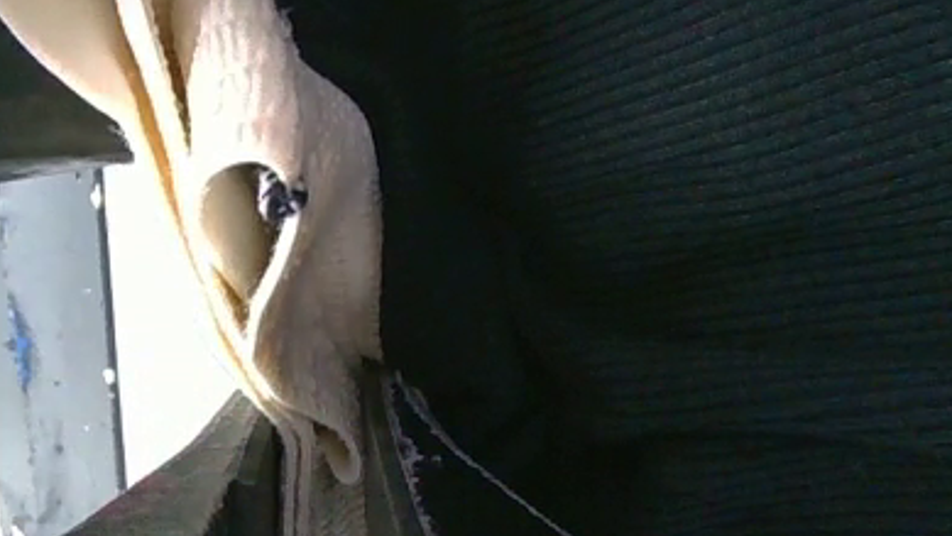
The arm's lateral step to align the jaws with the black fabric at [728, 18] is 1.6in to the right.
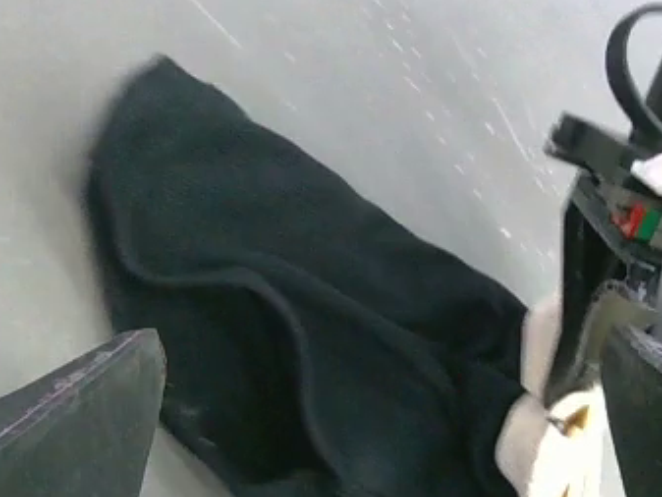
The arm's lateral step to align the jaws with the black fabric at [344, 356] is 0.4in to the left.
